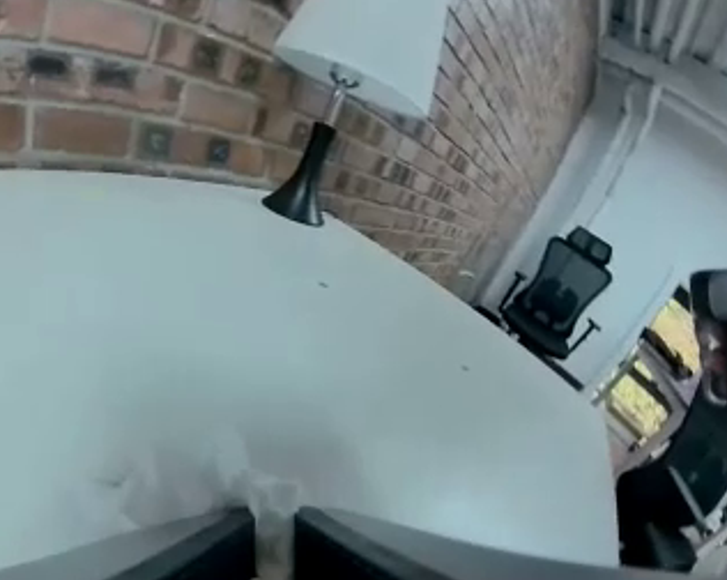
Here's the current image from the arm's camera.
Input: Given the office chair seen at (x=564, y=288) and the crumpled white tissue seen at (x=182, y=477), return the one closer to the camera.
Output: crumpled white tissue
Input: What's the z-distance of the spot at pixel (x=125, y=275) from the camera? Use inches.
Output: 7.5
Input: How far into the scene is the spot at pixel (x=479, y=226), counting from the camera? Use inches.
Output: 72.9
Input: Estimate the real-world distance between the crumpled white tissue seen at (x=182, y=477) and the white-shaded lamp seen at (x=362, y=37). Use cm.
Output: 43.3
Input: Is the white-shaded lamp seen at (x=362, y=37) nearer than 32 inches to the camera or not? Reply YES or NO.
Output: YES.
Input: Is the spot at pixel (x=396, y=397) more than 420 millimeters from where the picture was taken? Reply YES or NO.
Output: NO.
